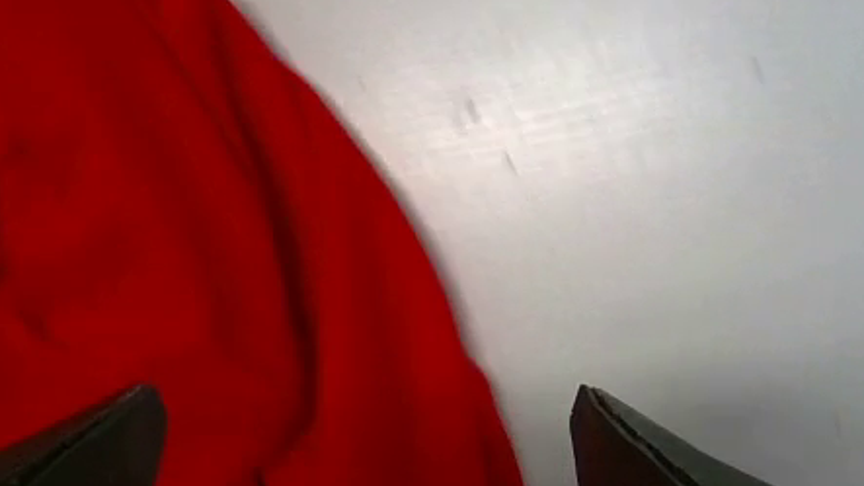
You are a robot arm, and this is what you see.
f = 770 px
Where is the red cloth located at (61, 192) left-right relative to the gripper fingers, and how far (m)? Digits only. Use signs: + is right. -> -0.116
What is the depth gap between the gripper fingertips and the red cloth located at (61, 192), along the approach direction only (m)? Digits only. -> 0.127
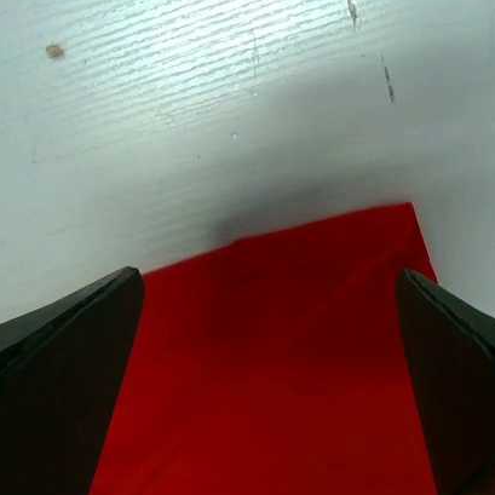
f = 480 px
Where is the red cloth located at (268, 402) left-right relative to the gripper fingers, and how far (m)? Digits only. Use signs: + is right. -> -0.003
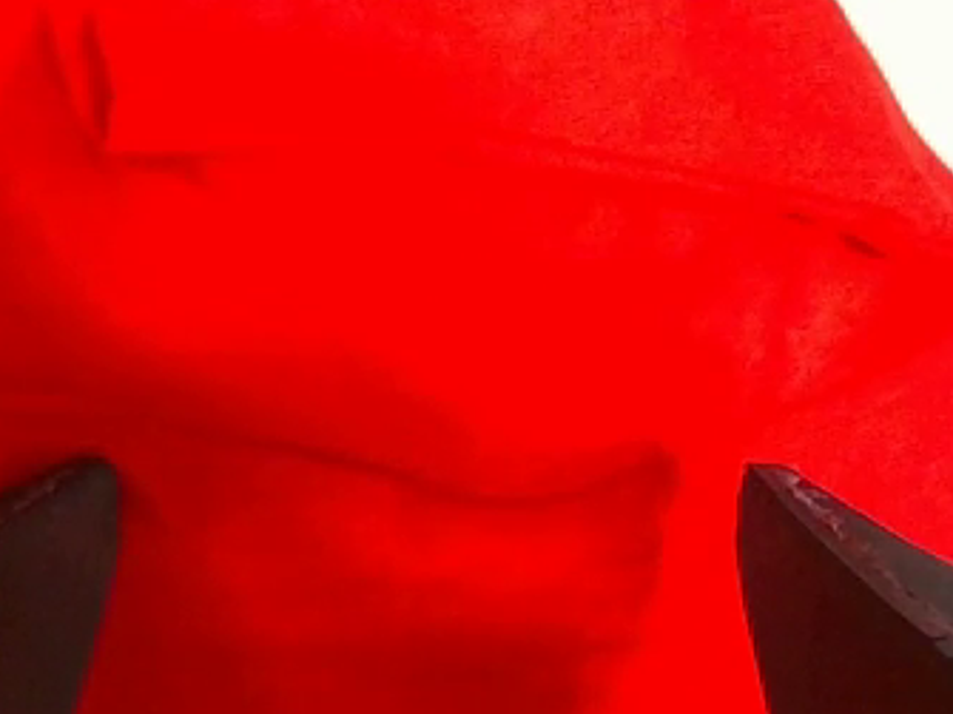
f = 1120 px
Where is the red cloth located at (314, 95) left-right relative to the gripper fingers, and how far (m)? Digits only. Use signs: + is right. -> -0.013
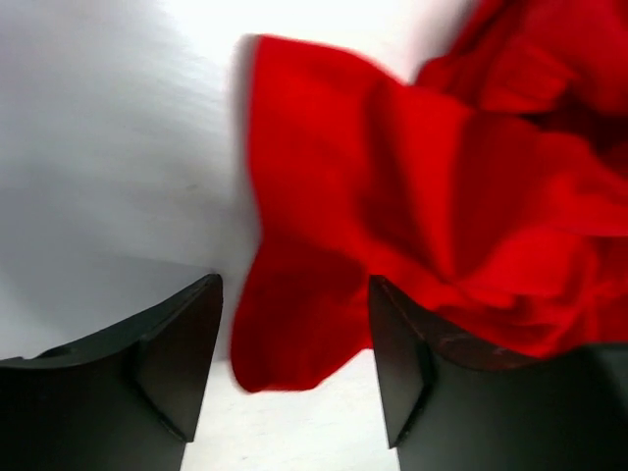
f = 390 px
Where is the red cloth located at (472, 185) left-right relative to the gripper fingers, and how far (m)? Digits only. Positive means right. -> 0.060
